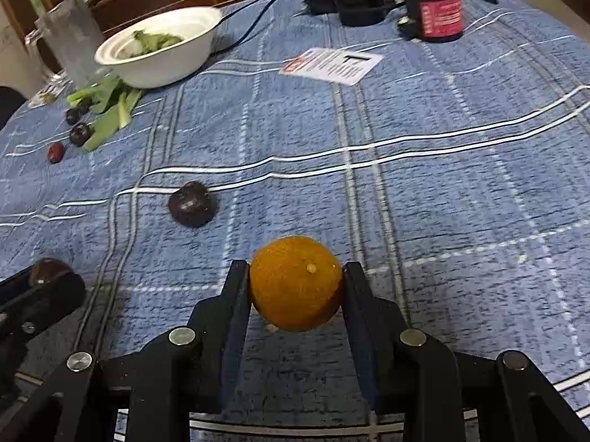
Prompt: So that the arms' paths don't cross, which object should the right-hand arm in the image handle, the card at [331, 65] or the passion fruit at [192, 204]?
Response: the card

Prompt: Scanning the photo from top to bottom, which of the orange citrus fruit at [296, 282] or the card at [331, 65] would you reach first?
Response: the card

Prompt: If someone wrongly assumed the orange citrus fruit at [296, 282] and the passion fruit at [192, 204] were equally far from the camera, would they overestimate or underestimate how big the passion fruit at [192, 204] is compared with the orange citrus fruit at [296, 282]?
Response: underestimate

Prompt: Towing the card at [331, 65] and the orange citrus fruit at [296, 282] away from the lens together, is the card at [331, 65] the trailing one?
Response: no

Prompt: Along the camera's left-right direction, which way would the passion fruit at [192, 204] have to move to get closer to the card at [331, 65]: left or right?
Response: right

Prompt: If the card at [331, 65] gets picked up only if it is not closer to the camera than the passion fruit at [192, 204], does the card at [331, 65] get picked up?
Response: yes

